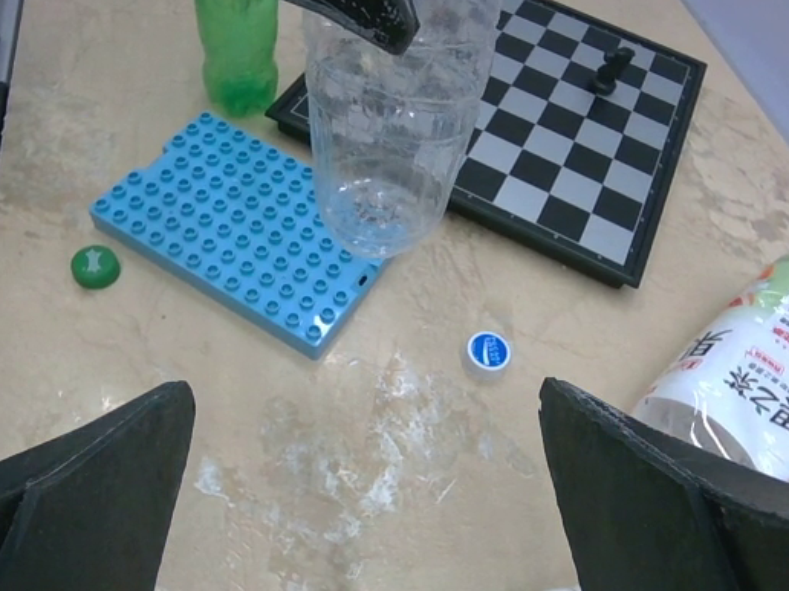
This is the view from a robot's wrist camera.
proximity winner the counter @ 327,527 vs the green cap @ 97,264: counter
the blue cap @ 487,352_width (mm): 30
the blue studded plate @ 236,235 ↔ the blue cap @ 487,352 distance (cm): 18.6
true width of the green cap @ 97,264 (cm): 3.1
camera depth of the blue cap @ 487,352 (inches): 15.6
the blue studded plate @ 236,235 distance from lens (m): 0.409
